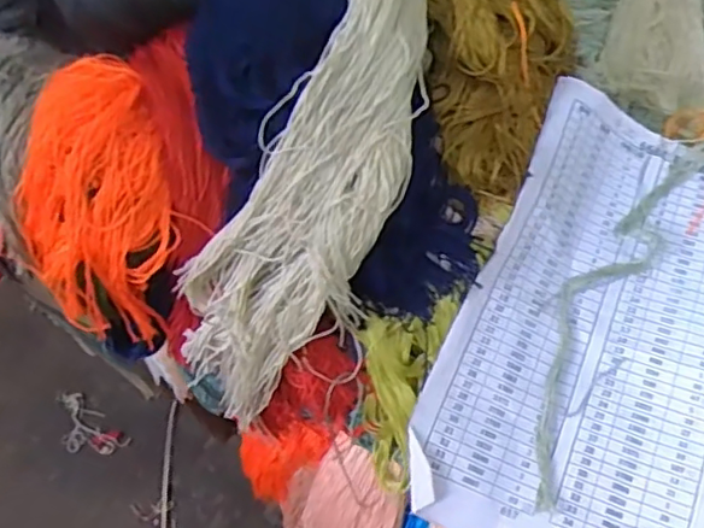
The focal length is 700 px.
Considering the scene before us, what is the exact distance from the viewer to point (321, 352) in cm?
42.5

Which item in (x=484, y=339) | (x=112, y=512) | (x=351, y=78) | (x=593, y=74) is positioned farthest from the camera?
(x=112, y=512)

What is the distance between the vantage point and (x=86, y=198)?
1.323 feet

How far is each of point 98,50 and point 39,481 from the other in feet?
2.92

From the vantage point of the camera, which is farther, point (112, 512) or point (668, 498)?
point (112, 512)

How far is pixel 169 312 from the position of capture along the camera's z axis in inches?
18.11

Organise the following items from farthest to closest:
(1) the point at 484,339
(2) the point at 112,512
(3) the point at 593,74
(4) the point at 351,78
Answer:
1. (2) the point at 112,512
2. (3) the point at 593,74
3. (1) the point at 484,339
4. (4) the point at 351,78

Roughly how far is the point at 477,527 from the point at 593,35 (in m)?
0.46

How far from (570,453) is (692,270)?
144mm

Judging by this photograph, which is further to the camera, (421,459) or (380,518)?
(380,518)

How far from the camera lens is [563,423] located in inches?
16.03

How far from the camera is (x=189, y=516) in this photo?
3.509 ft

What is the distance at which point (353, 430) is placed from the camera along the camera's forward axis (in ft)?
1.41

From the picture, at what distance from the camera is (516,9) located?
409mm

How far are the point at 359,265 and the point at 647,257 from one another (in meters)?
0.19

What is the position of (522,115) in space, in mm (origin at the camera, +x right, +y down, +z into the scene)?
(105, -92, 428)

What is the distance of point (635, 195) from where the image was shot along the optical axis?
458mm

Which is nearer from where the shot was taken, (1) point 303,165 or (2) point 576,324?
(1) point 303,165

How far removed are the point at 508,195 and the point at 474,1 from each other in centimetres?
11.3

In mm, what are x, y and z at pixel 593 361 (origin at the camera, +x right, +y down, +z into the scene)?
(148, 59, 420)

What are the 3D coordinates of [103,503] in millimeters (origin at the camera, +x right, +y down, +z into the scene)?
(-368, 356, 1077)

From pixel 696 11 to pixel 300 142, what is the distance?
0.42 m

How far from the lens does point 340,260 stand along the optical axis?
384 millimetres
